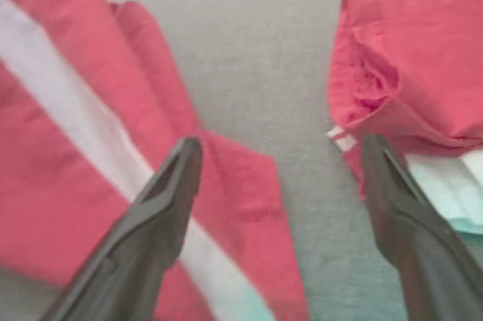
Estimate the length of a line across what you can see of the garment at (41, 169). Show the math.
Actual size ≈ 12.3 cm
Opposite edges: (3, 265), (110, 2)
Size in pixels = √((110 - 3)² + (265 - 2)²) = 284 px
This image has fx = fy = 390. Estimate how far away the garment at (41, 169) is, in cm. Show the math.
Depth = focal length · actual size / size in pixels = 390 · 12.3 / 284 = 16.9 cm
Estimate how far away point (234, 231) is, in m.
0.150
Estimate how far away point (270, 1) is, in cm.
34.8
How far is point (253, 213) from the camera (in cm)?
15.9
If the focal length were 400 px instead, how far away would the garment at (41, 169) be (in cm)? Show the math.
Depth = focal length · actual size / size in pixels = 400 · 12.3 / 284 = 17.3 cm
